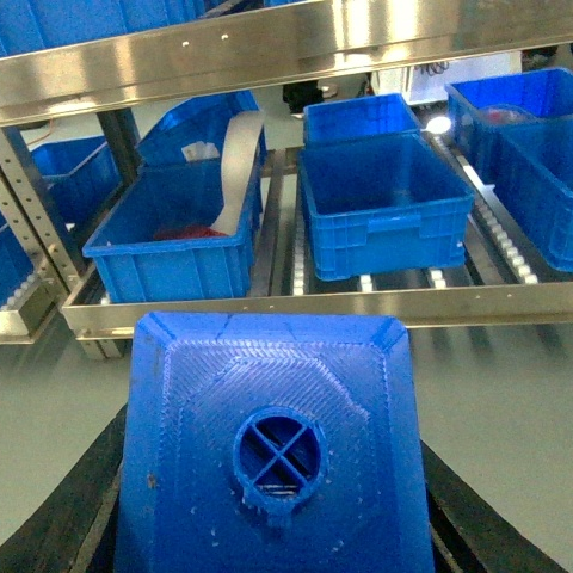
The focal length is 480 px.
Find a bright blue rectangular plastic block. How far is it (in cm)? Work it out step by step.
Position in the image: (273, 442)
Edge pixels: (125, 442), (419, 442)
Apparent size = 419 - 125 = 294 px
True size ≈ 4.2 cm
Distance from the camera = focal length × true size / apparent size = 480 × 4.2 / 294 = 6.9 cm
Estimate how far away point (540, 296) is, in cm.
94.4
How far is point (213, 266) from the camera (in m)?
1.034
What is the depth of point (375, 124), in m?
1.727
